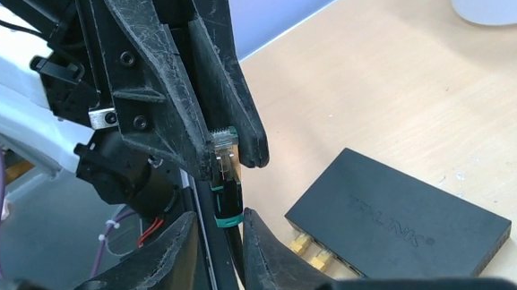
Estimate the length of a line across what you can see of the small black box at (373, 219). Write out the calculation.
Actual span ≈ 15.7 cm
Edge pixels: (307, 190), (482, 268)
Apparent span = √((482 - 307)² + (268 - 190)²) = 192 px
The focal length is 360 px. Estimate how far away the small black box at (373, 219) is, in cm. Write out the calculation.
Depth = focal length × actual span / apparent span = 360 × 15.7 / 192 = 29.4 cm
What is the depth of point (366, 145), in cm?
38.7
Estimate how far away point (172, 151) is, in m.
0.148
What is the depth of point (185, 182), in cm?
49.6
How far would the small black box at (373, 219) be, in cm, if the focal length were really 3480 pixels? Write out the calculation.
Depth = focal length × actual span / apparent span = 3480 × 15.7 / 192 = 284.6 cm
